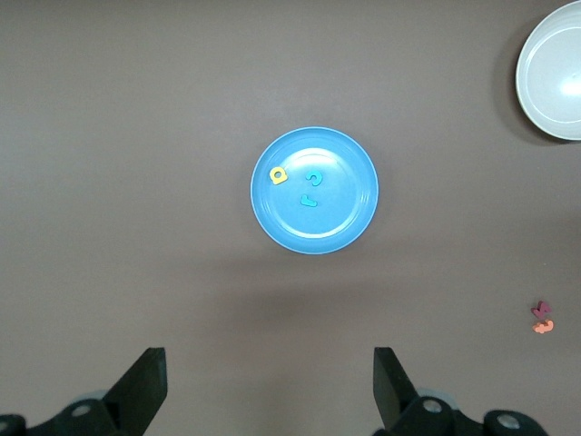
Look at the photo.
Question: Estimate how far the blue plate @ [340, 227] lies from pixel [280, 284] in the physical scene.
Answer: The Euclidean distance from pixel [280, 284] to the blue plate @ [340, 227] measures 13.8 centimetres.

Question: What's the spatial distance between pixel [37, 196] and pixel [466, 408]?
Answer: Pixel [37, 196] and pixel [466, 408] sit about 81.5 centimetres from each other.

Question: So is pixel [466, 408] further from the camera than 30 centimetres, would you say? Yes or no?
Answer: yes

Question: Straight-line distance, pixel [383, 291] to pixel [206, 152]?
Answer: The straight-line distance between pixel [383, 291] and pixel [206, 152] is 36.9 centimetres.

Question: How far does pixel [143, 188] lie from the point of view of this shot?
Answer: Pixel [143, 188] lies at roughly 57.2 centimetres from the camera.

Question: Find the distance between the blue plate @ [340, 227] and the camera.
Answer: The blue plate @ [340, 227] appears at a camera distance of 56.7 centimetres.

Question: How much distance separates the camera from pixel [280, 284]?
Answer: Pixel [280, 284] has a depth from the camera of 58.9 centimetres.

Question: Camera-to-pixel [383, 291] range?
Answer: The distance from the camera to pixel [383, 291] is 58.7 centimetres.

